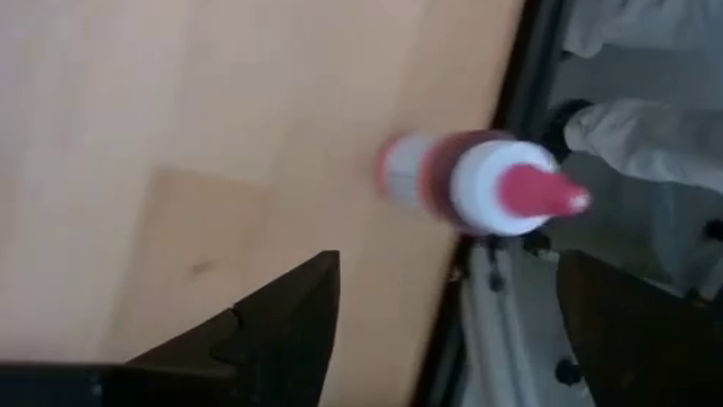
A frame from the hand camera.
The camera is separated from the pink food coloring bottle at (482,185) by 13.7 cm.
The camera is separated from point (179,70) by 19.8 cm.
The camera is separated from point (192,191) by 20.6 cm.
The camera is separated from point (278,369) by 6.9 cm.
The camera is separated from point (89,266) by 20.0 cm.
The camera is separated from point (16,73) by 18.4 cm.
